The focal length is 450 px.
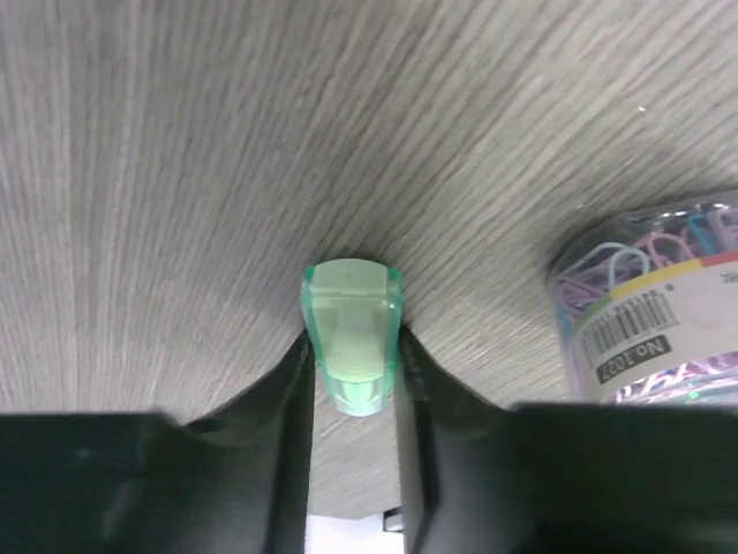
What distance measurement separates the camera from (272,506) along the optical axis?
6.9 cm

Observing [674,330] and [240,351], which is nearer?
[674,330]

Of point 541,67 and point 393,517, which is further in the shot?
point 393,517

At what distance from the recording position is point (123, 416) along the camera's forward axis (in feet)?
0.112

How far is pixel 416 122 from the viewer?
8.6 cm

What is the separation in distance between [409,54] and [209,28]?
33mm

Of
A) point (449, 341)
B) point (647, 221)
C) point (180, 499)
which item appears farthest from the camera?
point (449, 341)

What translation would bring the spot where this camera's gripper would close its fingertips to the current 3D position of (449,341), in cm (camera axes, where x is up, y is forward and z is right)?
(-0.2, 0.2, 3.0)

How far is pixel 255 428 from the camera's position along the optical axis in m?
0.070

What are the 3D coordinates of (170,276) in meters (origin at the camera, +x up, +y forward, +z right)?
(0.001, 0.125, -0.056)

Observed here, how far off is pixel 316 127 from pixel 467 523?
0.071 metres

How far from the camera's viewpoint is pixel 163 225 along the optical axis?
109 mm

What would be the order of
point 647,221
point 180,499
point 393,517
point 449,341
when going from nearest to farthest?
1. point 180,499
2. point 647,221
3. point 449,341
4. point 393,517

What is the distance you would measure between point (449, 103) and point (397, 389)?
0.262 feet

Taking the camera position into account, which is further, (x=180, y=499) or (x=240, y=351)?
(x=240, y=351)

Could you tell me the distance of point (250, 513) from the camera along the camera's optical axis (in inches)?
2.40

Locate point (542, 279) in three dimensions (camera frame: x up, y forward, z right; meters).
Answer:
(0.000, 0.125, 0.048)

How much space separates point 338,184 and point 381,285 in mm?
29

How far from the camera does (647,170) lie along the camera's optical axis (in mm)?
94

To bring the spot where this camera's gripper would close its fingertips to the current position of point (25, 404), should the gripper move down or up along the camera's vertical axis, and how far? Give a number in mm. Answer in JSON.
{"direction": "down", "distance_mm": 39}

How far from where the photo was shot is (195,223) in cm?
10.8

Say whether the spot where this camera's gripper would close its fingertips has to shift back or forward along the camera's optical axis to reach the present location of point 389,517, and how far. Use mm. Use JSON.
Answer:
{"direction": "forward", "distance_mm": 288}

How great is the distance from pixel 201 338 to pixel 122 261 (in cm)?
4.2

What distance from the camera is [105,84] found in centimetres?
8.0

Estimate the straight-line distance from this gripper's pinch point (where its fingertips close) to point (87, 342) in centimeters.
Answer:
9.6

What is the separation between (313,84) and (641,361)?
0.260 feet

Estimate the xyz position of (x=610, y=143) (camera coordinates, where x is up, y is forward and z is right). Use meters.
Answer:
(0.027, 0.089, 0.048)
